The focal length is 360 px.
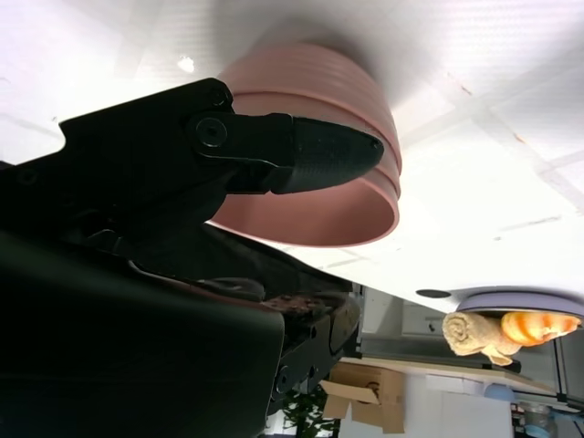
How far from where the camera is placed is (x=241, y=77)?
0.480ft

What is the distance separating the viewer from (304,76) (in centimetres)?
14.3

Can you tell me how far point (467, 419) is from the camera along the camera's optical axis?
1.704 m

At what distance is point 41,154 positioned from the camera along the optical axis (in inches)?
14.76

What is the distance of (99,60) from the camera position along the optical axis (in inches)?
9.20

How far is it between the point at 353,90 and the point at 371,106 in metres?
0.011

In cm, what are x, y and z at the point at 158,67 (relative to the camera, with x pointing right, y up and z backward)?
(-8.9, 10.0, -23.3)

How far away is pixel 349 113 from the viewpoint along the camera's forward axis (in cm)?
14.4

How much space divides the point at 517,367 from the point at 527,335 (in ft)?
4.045

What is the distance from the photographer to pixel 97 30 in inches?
8.28

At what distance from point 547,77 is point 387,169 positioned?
12.1 centimetres

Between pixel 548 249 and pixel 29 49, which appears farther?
pixel 548 249

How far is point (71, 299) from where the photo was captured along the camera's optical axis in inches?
2.18

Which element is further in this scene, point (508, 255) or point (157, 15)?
point (508, 255)

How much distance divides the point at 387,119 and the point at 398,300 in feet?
5.909

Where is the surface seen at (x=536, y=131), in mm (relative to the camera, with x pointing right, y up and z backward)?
(160, 59, -235)

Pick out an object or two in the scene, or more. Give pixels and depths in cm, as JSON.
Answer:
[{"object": "stacked rims", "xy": [310, 214], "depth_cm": 23.9}]

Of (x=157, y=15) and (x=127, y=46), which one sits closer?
(x=157, y=15)
